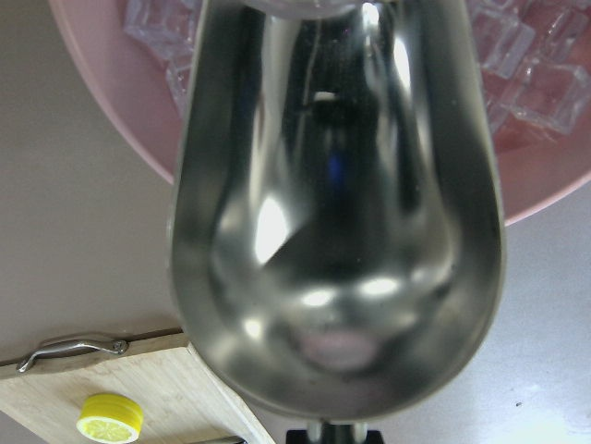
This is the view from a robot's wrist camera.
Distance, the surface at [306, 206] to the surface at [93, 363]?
approximately 33.4 centimeters
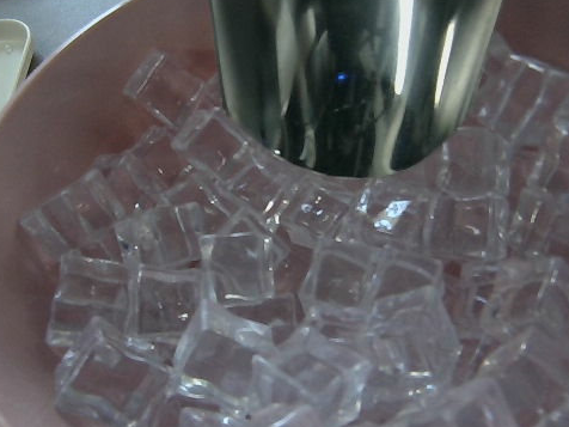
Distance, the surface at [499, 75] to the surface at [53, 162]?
approximately 16.3 centimeters
